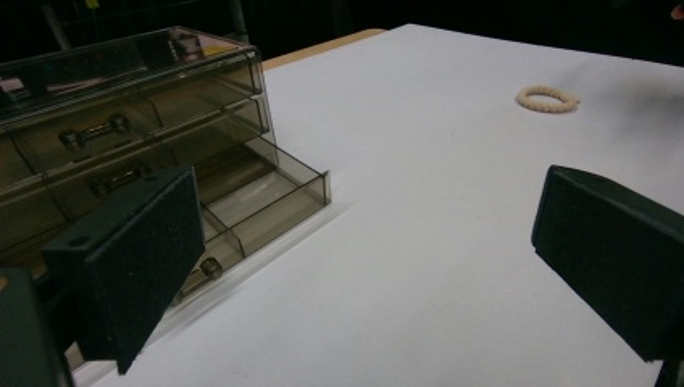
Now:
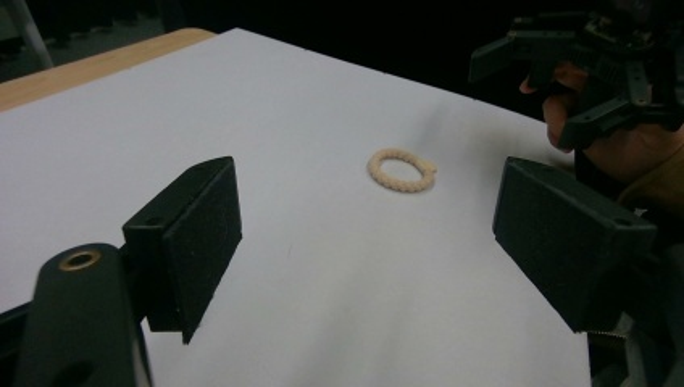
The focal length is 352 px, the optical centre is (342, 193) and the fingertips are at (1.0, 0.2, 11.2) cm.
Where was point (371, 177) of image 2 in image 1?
[518, 102]
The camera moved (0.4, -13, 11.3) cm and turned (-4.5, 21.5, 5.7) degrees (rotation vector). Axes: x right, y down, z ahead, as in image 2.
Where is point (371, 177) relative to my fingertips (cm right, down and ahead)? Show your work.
In image 1: (518, 102)
Lens distortion: small
Corrected for the turn = (518, 102) rotated by (4.5, -21.5, -5.7) degrees = (365, 73)
Disparity in y = 73 - 177 = -104 px
Pixels from centre = 73 - 193 = -120 px
Depth = (focal length * move down - pixels from centre * move ahead) / disparity = (352 * (-13) - (-120) * 11.3) / (-104) = (-4576 - (-1356)) / (-104) = -3220 / (-104) = 31.0 cm
Right of the camera = (x - centre x) * depth / focal length = (371 - 342) * 31.0 / 352 = 2.6 cm
Down from the camera = (y - centre y) * depth / focal length = (177 - 193) * 31.0 / 352 = -1.4 cm
Offset = (right, down, depth) - fingertips = (2.6, -1.4, 31.0) - (1.0, 0.2, 11.2) = (1.6, -1.6, 19.8) cm
Between the fingers? no
